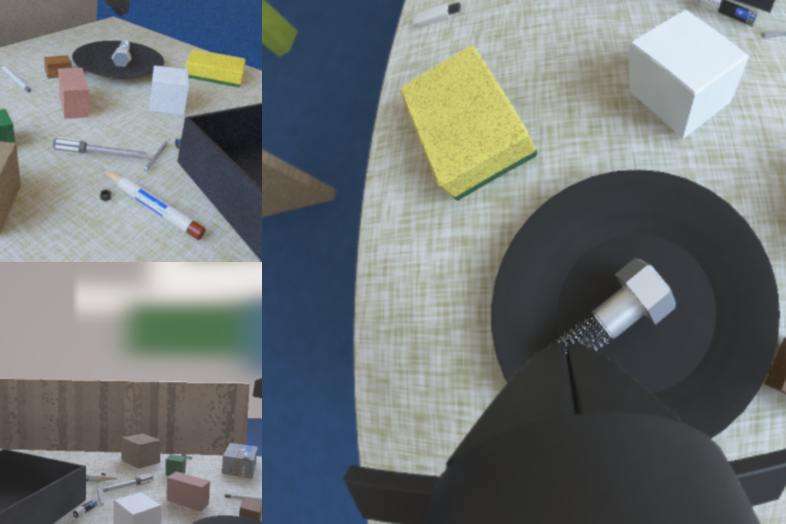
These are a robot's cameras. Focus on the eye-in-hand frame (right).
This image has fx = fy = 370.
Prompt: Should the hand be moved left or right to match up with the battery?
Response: Hmm, right.

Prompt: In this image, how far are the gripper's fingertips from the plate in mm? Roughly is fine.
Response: My estimate: 121 mm.

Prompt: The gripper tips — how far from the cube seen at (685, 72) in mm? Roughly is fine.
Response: About 173 mm straight-line.

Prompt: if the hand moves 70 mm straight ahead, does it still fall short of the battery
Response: Yes.

